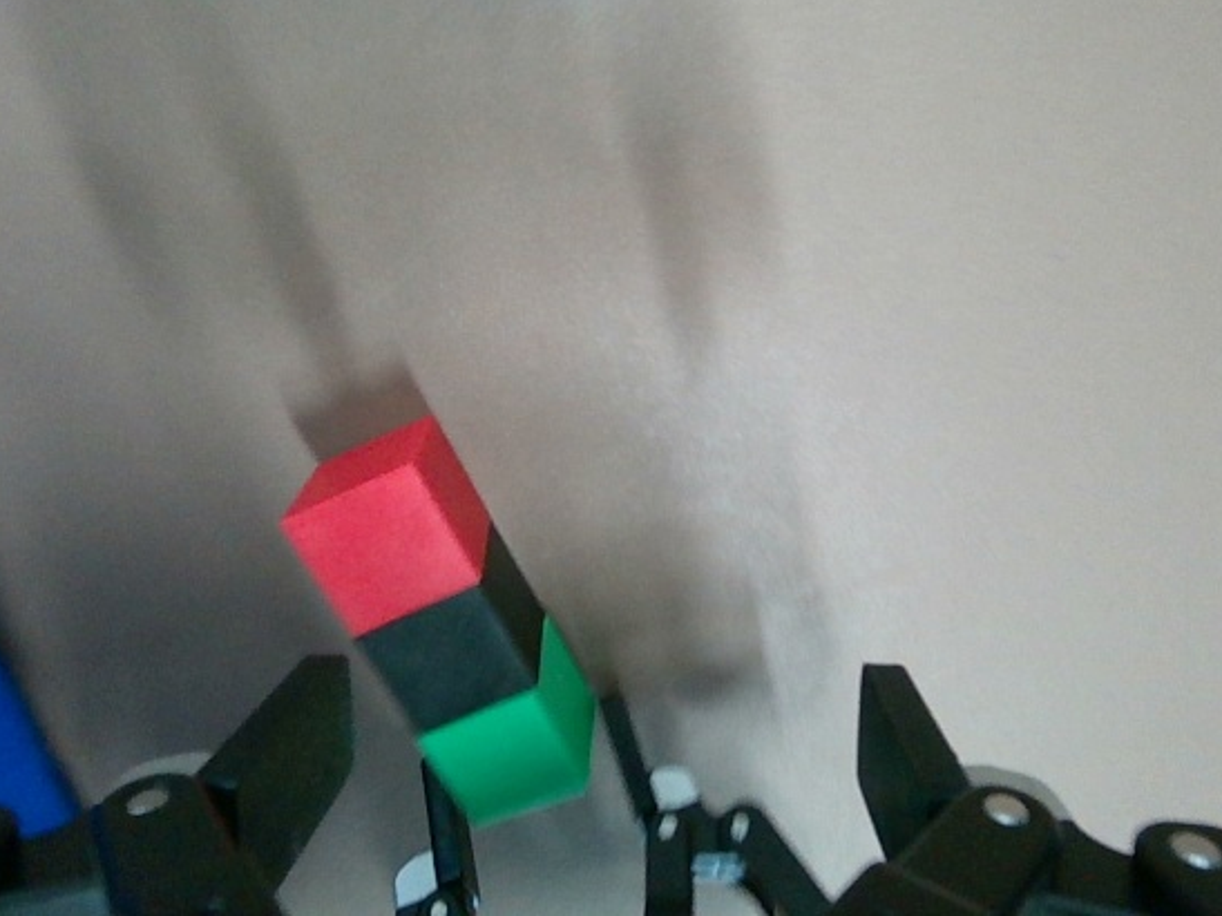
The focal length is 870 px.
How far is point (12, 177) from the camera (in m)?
0.198
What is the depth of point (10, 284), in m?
0.205
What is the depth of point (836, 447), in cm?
22.9
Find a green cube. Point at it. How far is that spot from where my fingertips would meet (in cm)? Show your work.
Where the fingertips would meet: at (606, 716), depth ≈ 16.4 cm
Green cube: at (512, 758), depth ≈ 18.8 cm
Ahead = object depth - fingertip depth = 18.8 - 16.4 = 2.4 cm
Right of the fingertips ≈ -2.2 cm
Down from the fingertips ≈ 1.8 cm
Total distance = sqrt(ahead^2 + right^2 + down^2) = sqrt(2.4^2 + (-2.2)^2 + 1.8^2) = 3.7 cm
